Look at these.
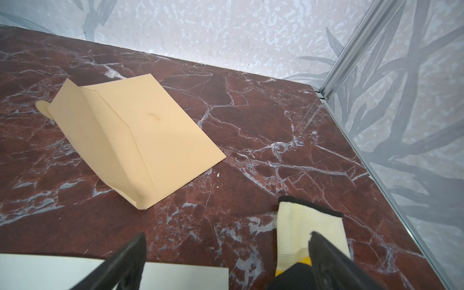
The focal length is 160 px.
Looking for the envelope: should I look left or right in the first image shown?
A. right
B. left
B
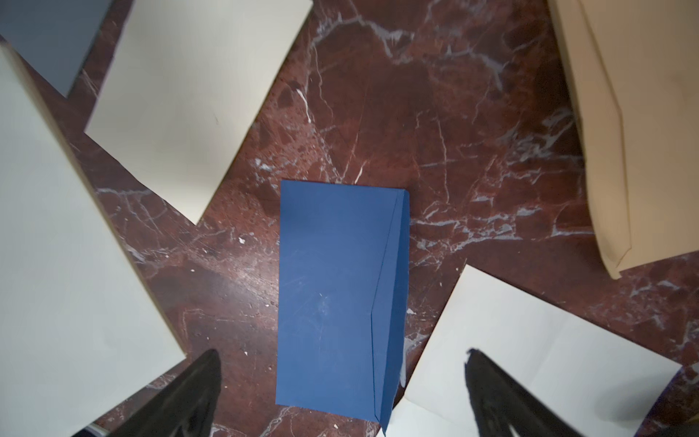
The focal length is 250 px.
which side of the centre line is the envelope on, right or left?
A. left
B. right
B
